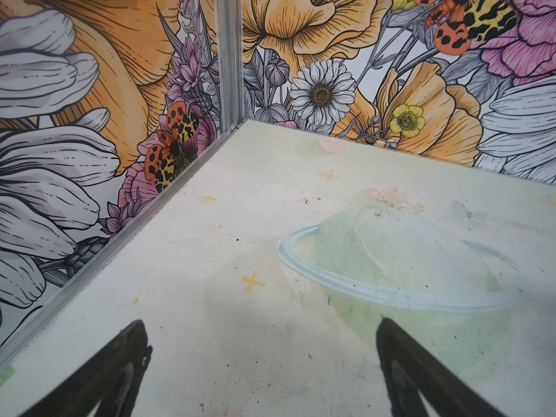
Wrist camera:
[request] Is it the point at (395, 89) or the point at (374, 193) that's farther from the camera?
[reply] The point at (395, 89) is further.
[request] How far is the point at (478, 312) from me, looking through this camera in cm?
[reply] It's about 24.4 cm away.
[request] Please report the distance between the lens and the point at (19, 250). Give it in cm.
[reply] Depth: 21.3 cm.
